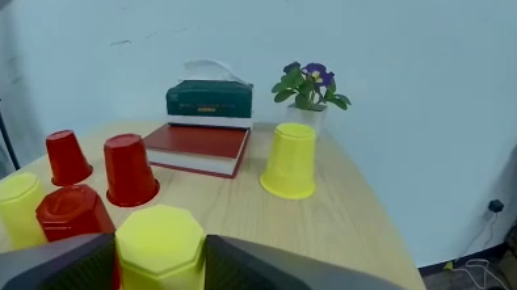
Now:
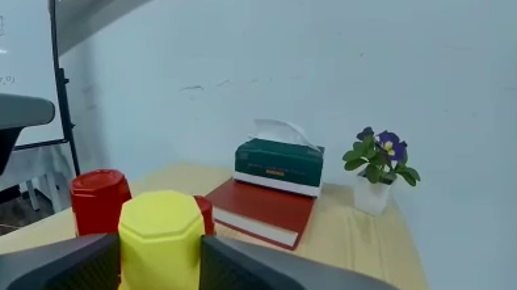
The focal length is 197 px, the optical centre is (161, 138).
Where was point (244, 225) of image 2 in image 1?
[182, 162]
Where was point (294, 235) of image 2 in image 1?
[232, 164]
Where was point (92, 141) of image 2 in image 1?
[22, 117]
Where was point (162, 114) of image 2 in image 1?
[92, 75]
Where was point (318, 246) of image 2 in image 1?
[257, 174]
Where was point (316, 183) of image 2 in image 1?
[248, 114]
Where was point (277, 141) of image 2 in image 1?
[206, 79]
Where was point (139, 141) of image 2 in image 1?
[72, 107]
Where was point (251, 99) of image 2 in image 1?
[180, 48]
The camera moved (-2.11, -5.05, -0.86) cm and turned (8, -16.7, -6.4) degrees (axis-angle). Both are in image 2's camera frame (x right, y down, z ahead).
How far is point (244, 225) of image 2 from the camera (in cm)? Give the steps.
In image 1: (182, 162)
Lens distortion: too large to triangulate
Estimated depth ≈ 27.9 cm
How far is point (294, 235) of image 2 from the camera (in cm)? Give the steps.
In image 1: (232, 164)
Lens distortion: too large to triangulate
Estimated depth ≈ 22.3 cm
